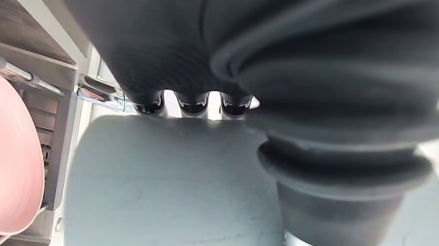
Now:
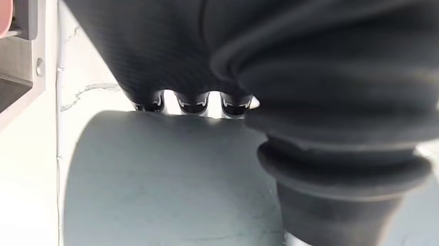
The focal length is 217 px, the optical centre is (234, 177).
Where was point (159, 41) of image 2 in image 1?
on the gripper
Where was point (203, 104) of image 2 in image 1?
on the gripper
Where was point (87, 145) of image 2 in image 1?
moved
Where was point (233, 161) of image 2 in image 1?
moved
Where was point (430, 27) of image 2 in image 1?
on the gripper
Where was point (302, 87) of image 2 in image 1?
on the gripper
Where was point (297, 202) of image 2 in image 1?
on the gripper
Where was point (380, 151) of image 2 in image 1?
on the gripper
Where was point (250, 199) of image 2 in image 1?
moved
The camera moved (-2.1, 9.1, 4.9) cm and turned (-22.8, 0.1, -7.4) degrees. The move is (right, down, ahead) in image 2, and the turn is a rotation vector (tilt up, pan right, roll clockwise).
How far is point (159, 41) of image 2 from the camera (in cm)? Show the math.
In image 1: it moves with the camera, so can't triangulate
Depth by eye ≈ 6.7 cm
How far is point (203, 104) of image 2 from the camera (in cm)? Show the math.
In image 1: it moves with the camera, so can't triangulate
Depth by eye ≈ 11.2 cm
